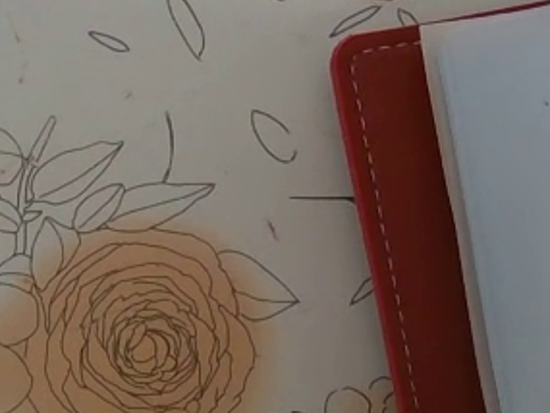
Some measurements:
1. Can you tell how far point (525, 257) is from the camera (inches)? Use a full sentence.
The picture puts point (525, 257) at a depth of 4.9 in.
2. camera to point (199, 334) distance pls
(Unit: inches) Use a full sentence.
Point (199, 334) lies at roughly 5.2 in from the camera.
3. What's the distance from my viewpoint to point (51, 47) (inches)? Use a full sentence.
From the viewpoint of this photo, point (51, 47) is 5.4 in away.
